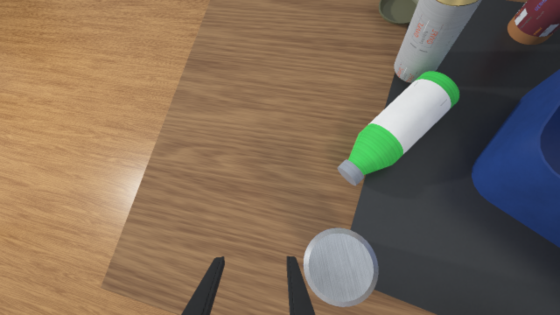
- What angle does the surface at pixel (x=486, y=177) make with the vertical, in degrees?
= 0
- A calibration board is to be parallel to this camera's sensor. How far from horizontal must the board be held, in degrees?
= 20
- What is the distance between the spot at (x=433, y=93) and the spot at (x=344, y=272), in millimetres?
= 230
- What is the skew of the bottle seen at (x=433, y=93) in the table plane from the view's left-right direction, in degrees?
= 42
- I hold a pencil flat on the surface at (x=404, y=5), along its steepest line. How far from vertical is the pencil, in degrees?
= 90
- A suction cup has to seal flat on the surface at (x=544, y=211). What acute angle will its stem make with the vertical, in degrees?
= 90
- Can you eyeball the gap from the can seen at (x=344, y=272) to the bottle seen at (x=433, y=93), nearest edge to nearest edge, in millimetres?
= 58
